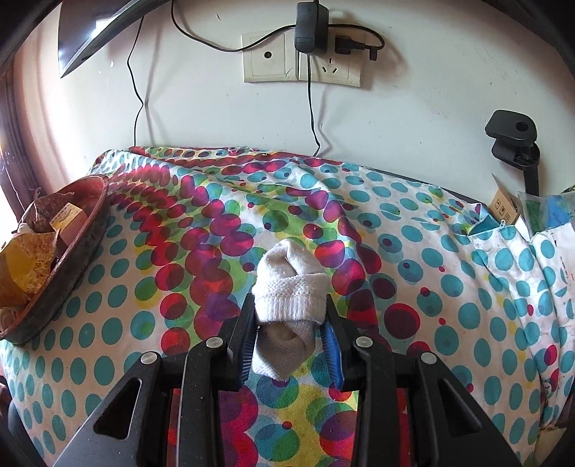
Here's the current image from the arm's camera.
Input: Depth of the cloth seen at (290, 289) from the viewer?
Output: Around 0.101 metres.
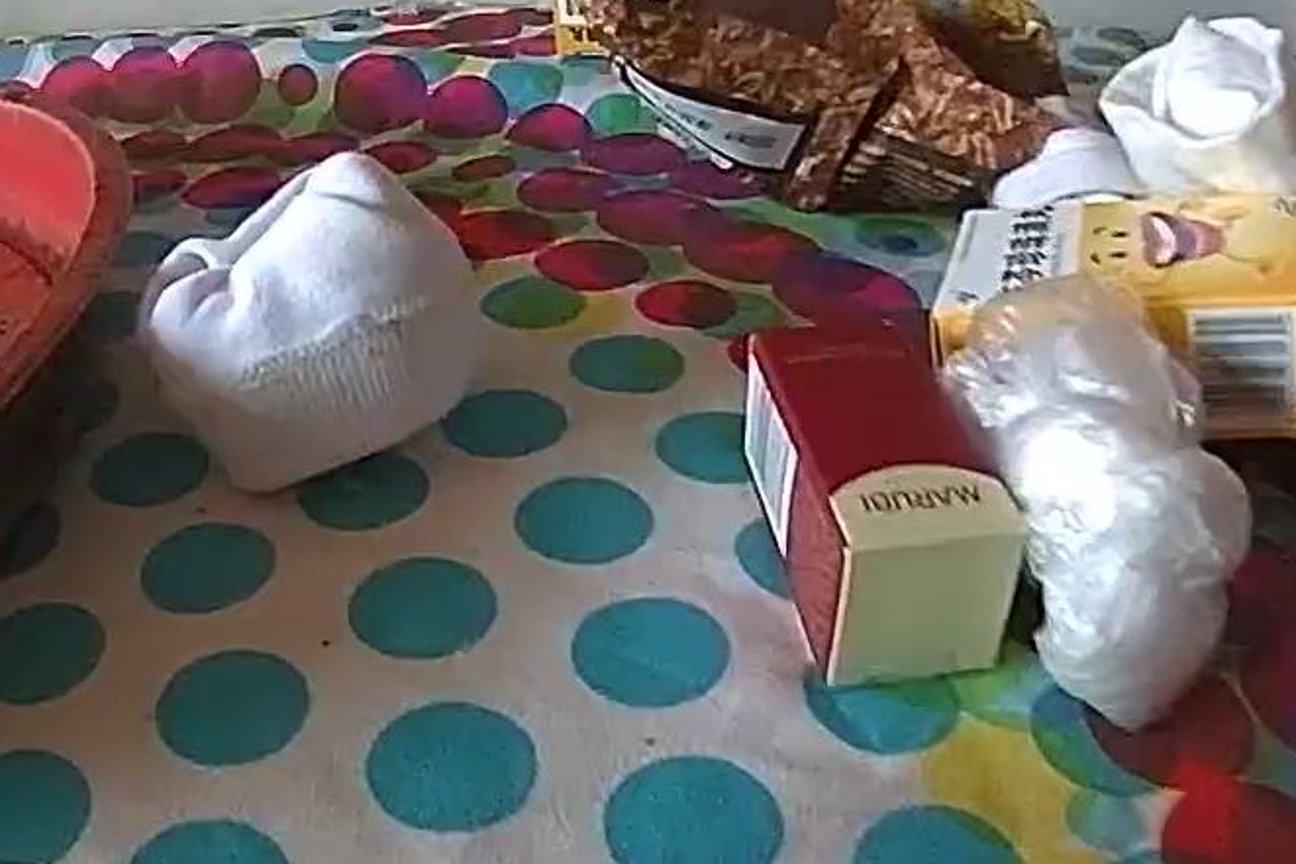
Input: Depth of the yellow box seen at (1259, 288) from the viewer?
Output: Around 0.189 metres.
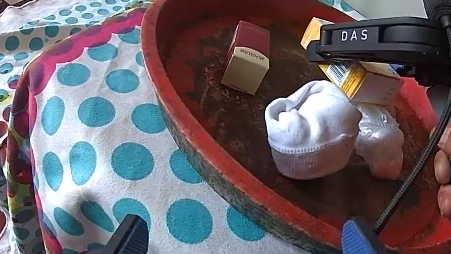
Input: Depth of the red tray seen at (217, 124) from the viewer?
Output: Around 0.204 metres.
